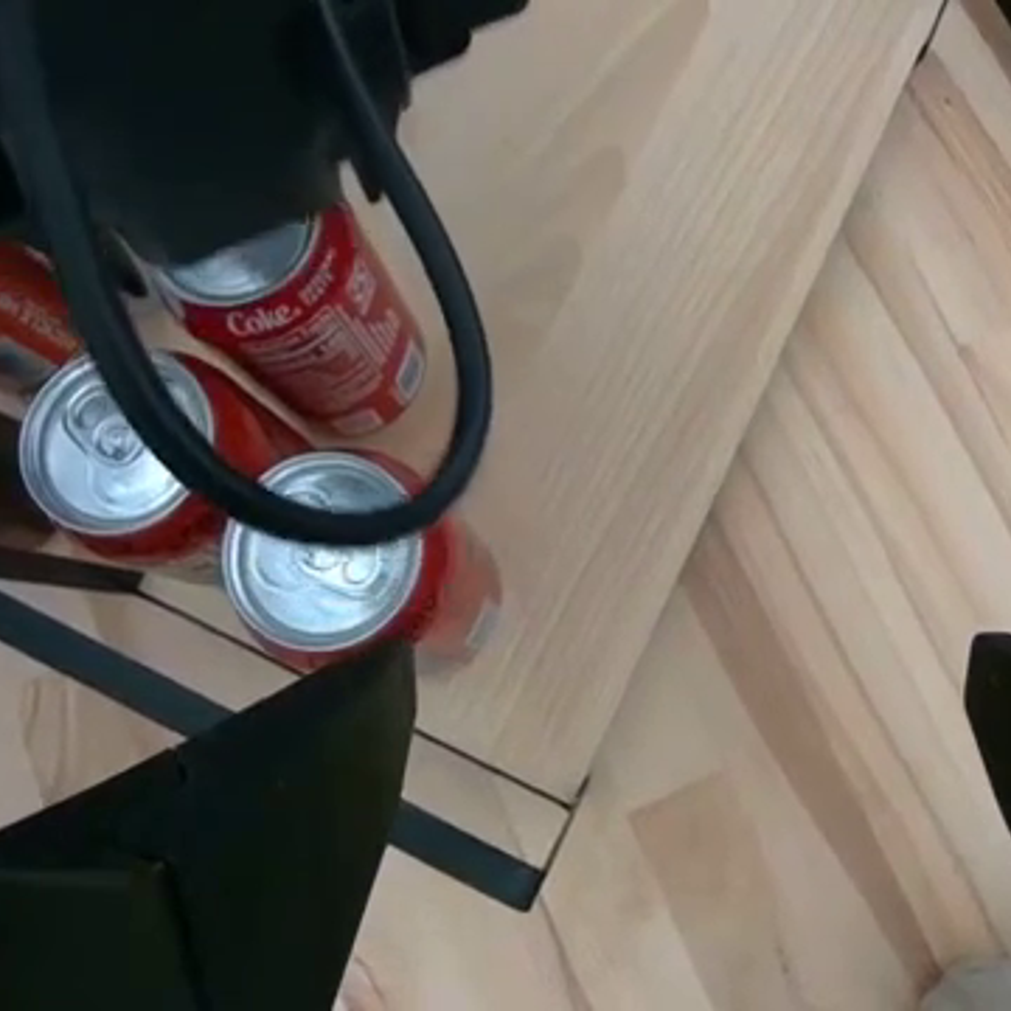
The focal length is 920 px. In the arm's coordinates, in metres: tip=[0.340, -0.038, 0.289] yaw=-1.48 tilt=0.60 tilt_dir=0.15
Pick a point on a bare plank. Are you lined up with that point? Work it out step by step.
Bare plank: pixel (666, 397)
Where the gripper would land, going straight down: (674, 718)
Offset right in the picture ≈ -0.002 m
Offset up in the picture ≈ 0.130 m
Picture right, in the arm's axes = (cos(yaw), sin(yaw)) = (cos(-1.48), sin(-1.48)) = (0.091, -0.996)
Picture up, in the arm's axes = (-sin(yaw), cos(yaw)) = (0.996, 0.091)
Move = offset right * picture right + offset up * picture up = -0.002 * (0.091, -0.996) + 0.130 * (0.996, 0.091) = (0.129, 0.014) m
Goal = tip + move = (0.340, -0.038) + (0.129, 0.014) = (0.469, -0.024) m
Distance to move = sqrt(0.129^2 + 0.014^2) = 0.130 m
Lined up (within 0.02 m)? 0.130 >= 0.02, so no
